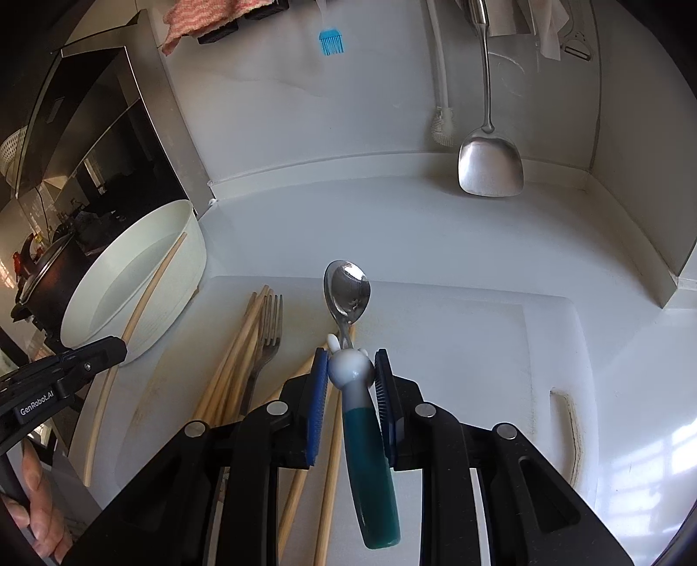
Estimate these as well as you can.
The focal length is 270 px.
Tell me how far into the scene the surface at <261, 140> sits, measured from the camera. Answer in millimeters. 405 millimeters
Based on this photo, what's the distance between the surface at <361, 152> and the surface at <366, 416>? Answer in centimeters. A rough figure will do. 41 centimeters
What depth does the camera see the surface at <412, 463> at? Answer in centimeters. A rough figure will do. 7 centimeters
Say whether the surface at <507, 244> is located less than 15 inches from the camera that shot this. yep
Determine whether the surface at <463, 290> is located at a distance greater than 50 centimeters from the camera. nope
